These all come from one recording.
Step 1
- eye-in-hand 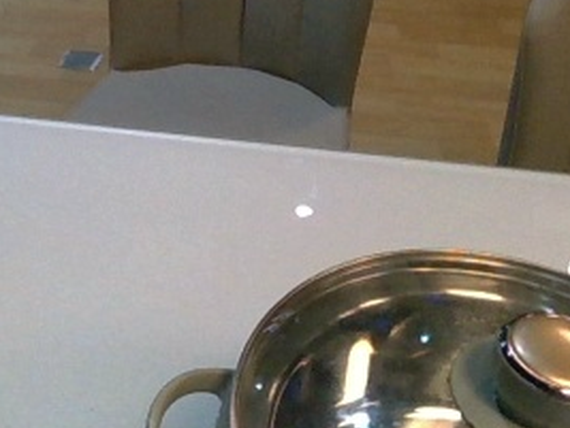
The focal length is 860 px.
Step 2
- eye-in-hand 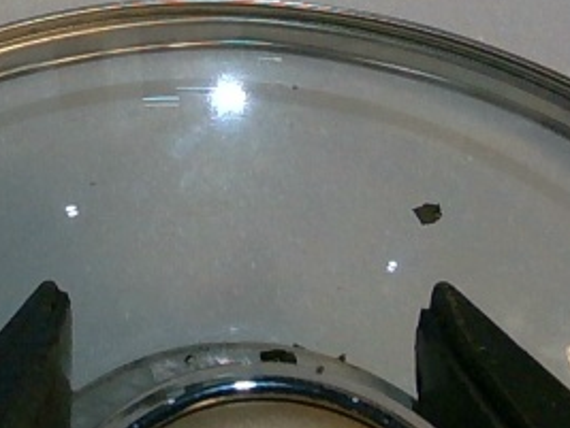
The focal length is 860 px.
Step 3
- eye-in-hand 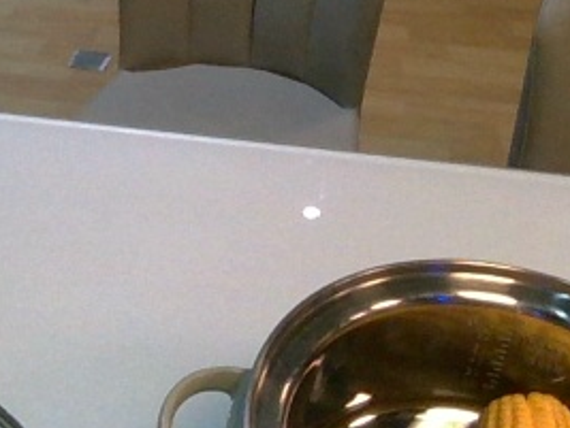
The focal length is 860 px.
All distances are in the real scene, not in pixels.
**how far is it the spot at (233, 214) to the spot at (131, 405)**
228 mm.

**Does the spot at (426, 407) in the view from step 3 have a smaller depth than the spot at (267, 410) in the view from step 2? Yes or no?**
No.

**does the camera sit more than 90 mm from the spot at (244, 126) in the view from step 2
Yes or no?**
Yes.

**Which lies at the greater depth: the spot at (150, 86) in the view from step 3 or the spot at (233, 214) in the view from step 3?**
The spot at (150, 86) in the view from step 3.

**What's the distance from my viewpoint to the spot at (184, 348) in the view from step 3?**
590 mm.

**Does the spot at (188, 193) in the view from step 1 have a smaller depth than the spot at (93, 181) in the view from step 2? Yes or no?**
No.

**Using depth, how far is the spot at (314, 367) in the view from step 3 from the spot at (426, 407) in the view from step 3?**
86 mm.

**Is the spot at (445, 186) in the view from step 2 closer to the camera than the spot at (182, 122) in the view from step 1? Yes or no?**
Yes.

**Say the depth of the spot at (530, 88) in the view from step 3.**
1168 mm.

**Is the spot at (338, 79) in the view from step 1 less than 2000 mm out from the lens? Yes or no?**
Yes.

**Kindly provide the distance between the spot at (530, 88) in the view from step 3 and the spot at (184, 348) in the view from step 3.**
744 mm.

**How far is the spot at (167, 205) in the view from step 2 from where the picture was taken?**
165 mm.

